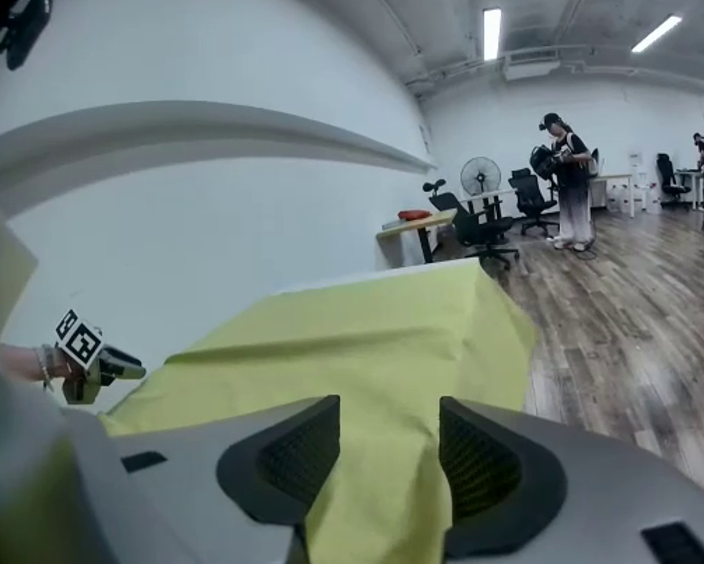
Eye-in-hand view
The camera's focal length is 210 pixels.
* **nearer the camera, the person at (567, 177) or the surface at (221, 149):** the surface at (221, 149)
* **depth at the surface at (207, 286):** 0.71 metres
* **dist the surface at (444, 219) to the person at (567, 177):** 1.61 metres
* **the surface at (371, 133) range from camera:** 1.56 metres
* **further back: the surface at (444, 219) or the surface at (510, 263):** the surface at (510, 263)
* **real distance the surface at (517, 133) to the surface at (371, 133):** 3.58 metres
* **sensor-to-surface at (517, 133) distance:** 2.82 metres
